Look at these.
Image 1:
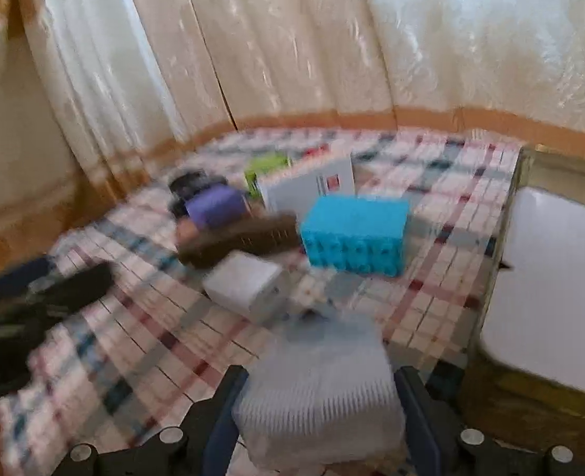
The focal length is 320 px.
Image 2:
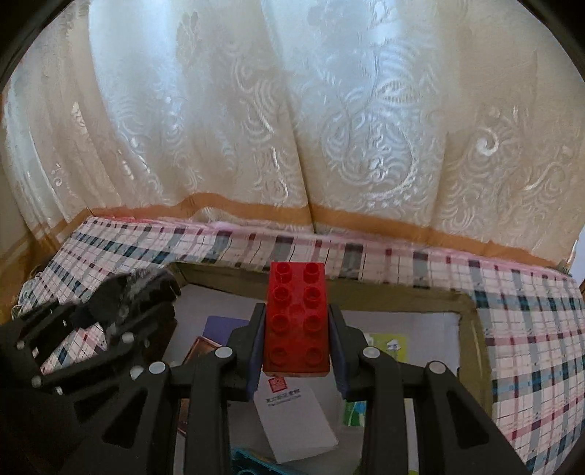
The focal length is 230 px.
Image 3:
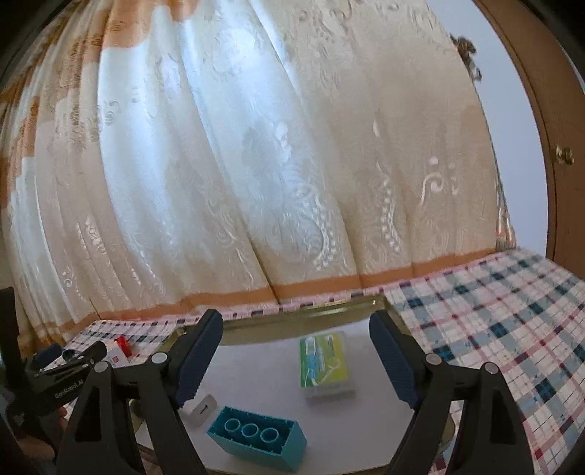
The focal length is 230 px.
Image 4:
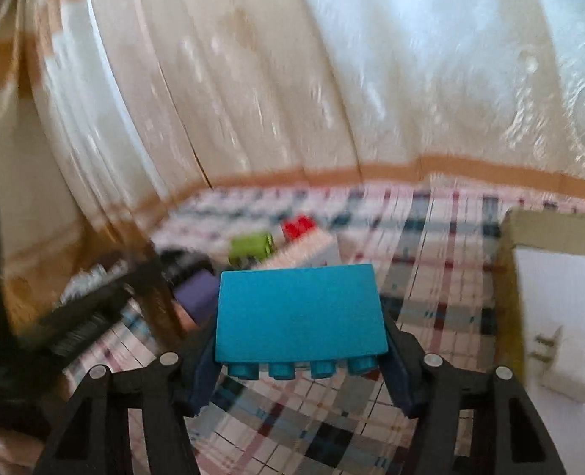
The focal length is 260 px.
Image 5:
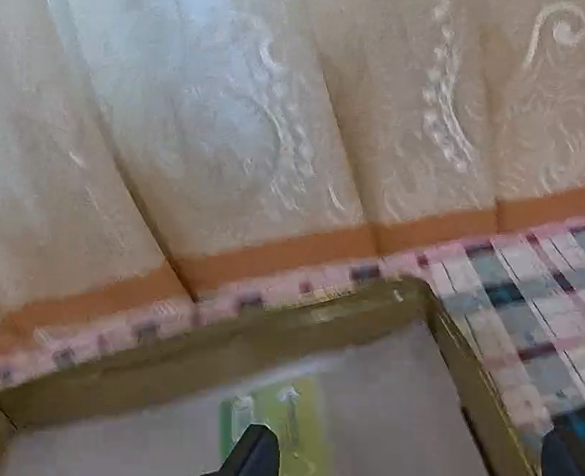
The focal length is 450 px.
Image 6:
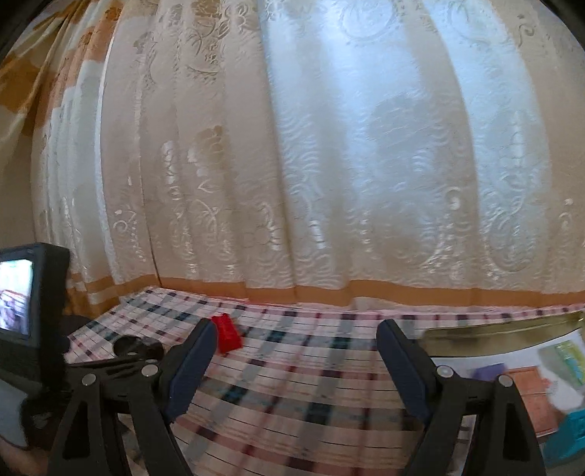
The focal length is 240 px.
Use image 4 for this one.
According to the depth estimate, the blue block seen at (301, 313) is 9.0 cm from the camera.
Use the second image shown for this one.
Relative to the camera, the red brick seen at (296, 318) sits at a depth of 10.4 cm.
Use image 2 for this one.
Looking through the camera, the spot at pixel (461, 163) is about 17.0 cm away.
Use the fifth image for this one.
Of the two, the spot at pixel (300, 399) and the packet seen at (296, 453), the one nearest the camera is the packet seen at (296, 453).
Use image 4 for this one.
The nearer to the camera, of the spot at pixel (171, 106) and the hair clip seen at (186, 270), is the hair clip seen at (186, 270).
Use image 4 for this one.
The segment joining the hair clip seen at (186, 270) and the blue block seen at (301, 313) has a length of 21.1 cm.
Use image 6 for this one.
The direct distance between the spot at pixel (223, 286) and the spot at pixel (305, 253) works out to 17.3 cm.
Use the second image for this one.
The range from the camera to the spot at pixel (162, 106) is 22.1 cm.
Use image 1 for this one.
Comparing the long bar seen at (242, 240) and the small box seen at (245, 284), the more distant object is the long bar.
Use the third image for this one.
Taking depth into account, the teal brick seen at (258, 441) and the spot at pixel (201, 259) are 33.6 cm apart.
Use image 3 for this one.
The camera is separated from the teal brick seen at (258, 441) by 11.4 cm.
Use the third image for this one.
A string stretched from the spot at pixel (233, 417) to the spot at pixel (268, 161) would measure 32.0 cm.
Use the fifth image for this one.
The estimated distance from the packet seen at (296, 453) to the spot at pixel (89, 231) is 24.3 cm.
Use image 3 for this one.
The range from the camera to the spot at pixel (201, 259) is 39.1 cm.
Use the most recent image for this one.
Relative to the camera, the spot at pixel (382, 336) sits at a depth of 9.7 cm.
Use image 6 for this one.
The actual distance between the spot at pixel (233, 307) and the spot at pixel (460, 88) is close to 47.5 cm.
